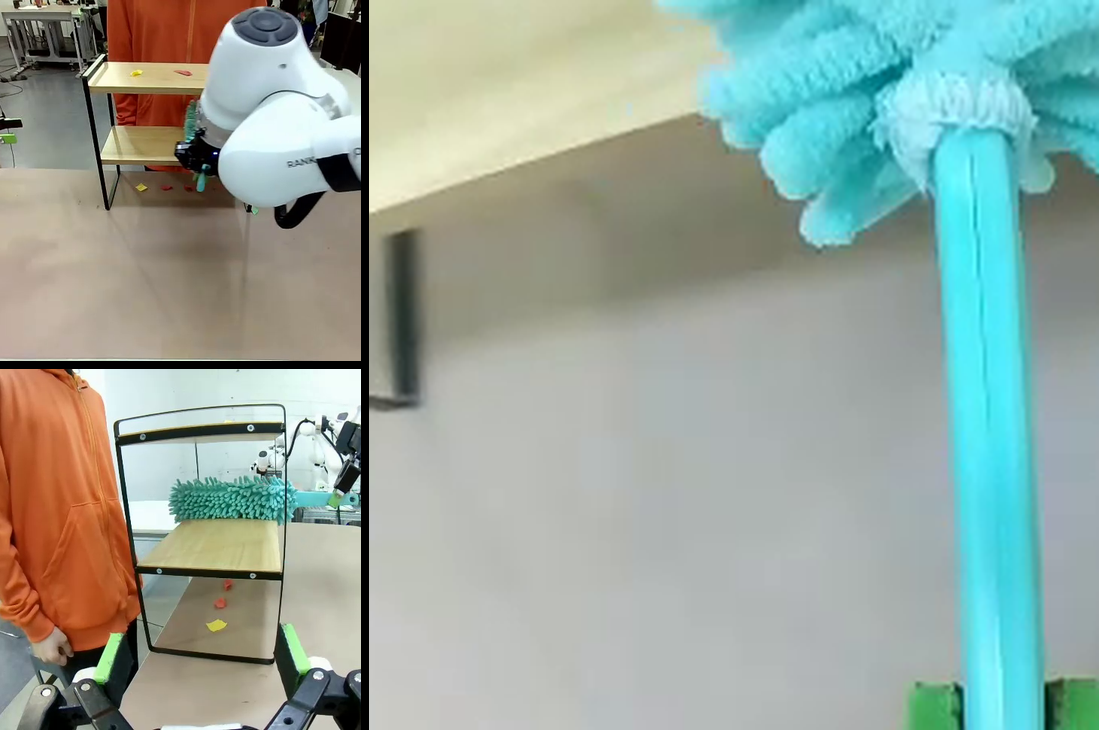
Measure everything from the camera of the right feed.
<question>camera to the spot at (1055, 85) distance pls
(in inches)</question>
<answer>The depth is 6.0 inches.</answer>
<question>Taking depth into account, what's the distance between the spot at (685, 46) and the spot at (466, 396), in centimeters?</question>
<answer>Somewhere around 26.0 centimeters.</answer>
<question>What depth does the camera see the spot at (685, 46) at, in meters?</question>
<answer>Estimated at 0.238 meters.</answer>
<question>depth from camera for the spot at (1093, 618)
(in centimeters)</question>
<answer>Roughly 33.7 centimeters.</answer>
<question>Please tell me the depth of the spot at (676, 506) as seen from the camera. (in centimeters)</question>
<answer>41.2 centimeters, roughly.</answer>
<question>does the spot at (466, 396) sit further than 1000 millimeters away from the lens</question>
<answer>no</answer>
